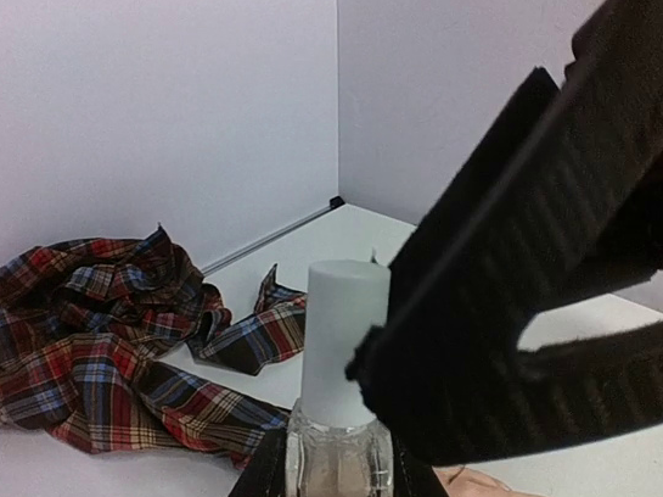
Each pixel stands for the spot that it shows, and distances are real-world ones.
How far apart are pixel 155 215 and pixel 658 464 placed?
2.359 feet

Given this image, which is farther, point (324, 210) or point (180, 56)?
point (324, 210)

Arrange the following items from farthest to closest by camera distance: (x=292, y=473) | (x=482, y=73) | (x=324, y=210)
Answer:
(x=324, y=210) → (x=482, y=73) → (x=292, y=473)

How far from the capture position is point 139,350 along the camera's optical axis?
1.460ft

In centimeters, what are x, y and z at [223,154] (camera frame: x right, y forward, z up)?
(-17.6, 64.4, 15.2)

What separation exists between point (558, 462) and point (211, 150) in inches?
24.65

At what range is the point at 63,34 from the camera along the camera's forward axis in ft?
1.278

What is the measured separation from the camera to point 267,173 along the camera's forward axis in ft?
2.402

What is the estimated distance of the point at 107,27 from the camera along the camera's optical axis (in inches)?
16.89

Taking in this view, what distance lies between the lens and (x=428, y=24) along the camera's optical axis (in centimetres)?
62.4

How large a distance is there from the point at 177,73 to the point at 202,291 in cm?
31.3

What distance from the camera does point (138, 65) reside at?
1.582ft

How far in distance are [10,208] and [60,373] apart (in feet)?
0.711

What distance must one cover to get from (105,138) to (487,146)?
53.3 centimetres

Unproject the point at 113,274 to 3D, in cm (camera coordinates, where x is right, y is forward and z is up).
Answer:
(-27.4, 47.2, -3.5)

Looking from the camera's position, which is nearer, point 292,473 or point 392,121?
point 292,473

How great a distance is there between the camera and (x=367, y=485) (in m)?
0.068

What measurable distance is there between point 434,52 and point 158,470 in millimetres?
713

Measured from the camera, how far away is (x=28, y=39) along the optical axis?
14.08 inches

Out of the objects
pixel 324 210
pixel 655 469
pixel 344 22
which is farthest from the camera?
pixel 324 210

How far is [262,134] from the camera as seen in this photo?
0.695 meters

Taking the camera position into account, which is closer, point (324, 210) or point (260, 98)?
point (260, 98)

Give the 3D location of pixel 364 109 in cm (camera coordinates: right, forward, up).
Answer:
(6.4, 78.5, 27.5)
